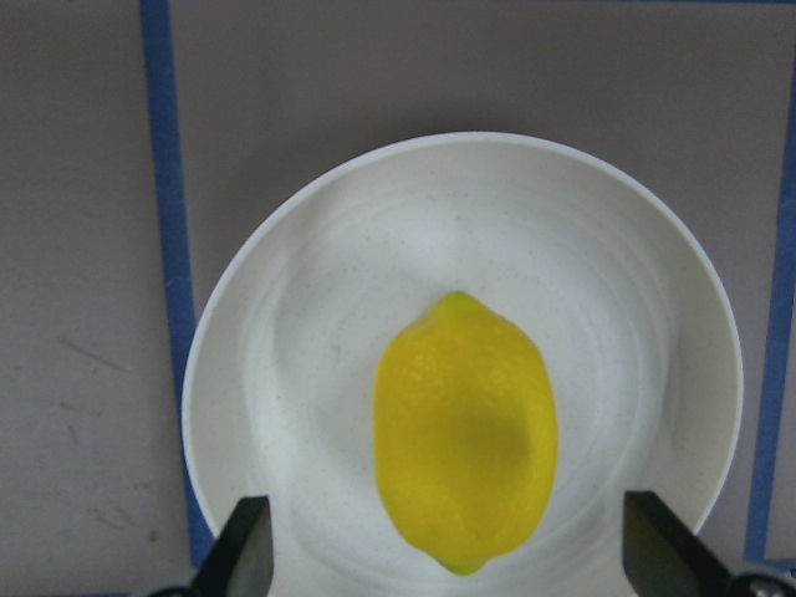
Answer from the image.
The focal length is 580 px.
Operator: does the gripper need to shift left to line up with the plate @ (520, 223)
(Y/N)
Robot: N.
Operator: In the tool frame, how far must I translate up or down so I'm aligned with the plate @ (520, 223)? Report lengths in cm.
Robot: Up 7.9 cm.
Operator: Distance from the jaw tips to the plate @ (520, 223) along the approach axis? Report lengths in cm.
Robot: 6.0 cm.
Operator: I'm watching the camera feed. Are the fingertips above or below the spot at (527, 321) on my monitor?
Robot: Below.
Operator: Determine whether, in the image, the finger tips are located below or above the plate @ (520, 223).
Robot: Below.
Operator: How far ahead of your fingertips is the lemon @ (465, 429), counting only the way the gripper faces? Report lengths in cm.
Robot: 0.9 cm.
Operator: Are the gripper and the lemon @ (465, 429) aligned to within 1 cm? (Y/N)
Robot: N.
